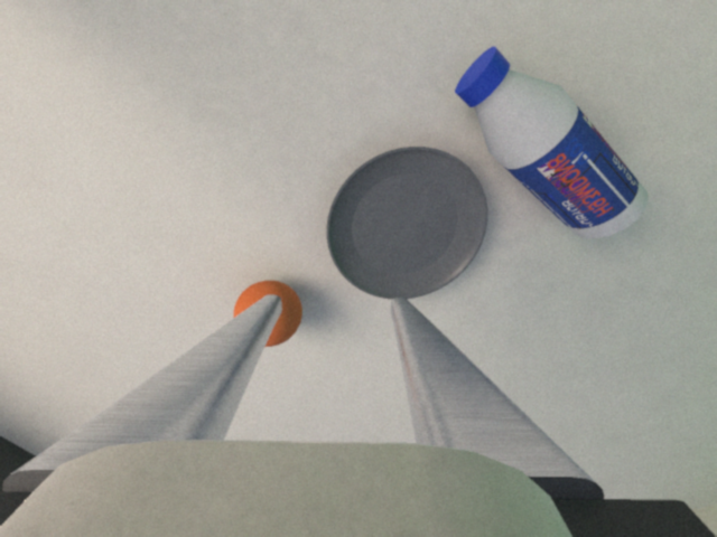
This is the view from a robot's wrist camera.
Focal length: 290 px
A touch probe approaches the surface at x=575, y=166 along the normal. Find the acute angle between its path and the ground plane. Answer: Around 82°.
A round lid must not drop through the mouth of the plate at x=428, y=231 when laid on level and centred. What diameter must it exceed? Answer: Around 129 mm.
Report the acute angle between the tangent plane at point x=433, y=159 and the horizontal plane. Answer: Around 32°.
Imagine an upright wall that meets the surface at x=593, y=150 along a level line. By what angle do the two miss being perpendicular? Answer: Around 23°.
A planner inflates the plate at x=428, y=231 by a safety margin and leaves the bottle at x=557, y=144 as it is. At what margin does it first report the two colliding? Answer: Around 16 mm.
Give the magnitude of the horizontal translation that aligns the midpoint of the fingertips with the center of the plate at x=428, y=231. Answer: Around 64 mm.
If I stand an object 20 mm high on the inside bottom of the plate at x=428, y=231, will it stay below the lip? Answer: No.
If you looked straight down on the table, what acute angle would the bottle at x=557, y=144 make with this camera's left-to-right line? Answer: Around 36°.
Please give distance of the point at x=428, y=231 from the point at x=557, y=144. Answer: Around 106 mm.
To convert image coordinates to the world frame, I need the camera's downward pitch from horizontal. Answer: Around 60°.
